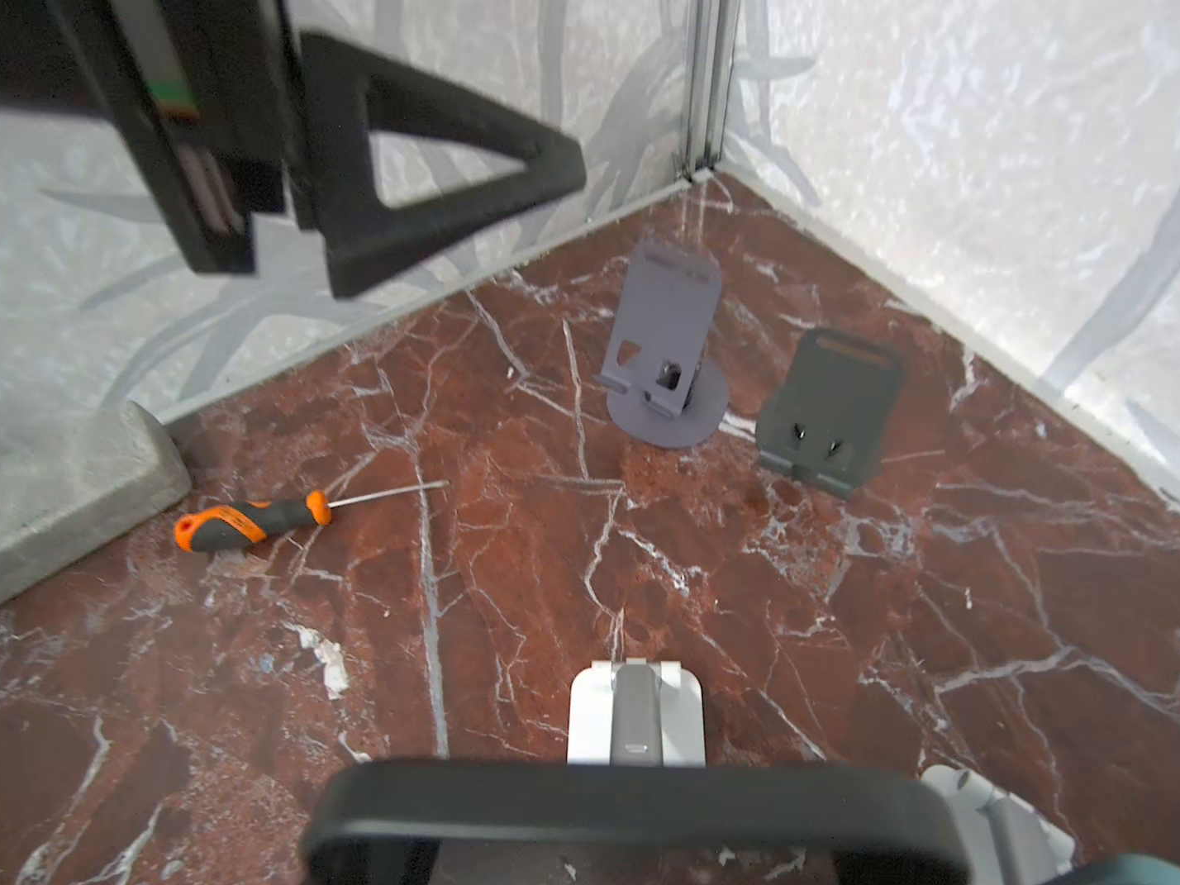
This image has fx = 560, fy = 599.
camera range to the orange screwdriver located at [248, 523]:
32 centimetres
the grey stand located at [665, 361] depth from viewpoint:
34 centimetres
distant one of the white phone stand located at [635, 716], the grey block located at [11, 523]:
The grey block
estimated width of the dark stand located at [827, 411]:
6 centimetres
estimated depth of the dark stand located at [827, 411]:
32 centimetres
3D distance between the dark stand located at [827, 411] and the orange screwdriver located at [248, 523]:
34 centimetres
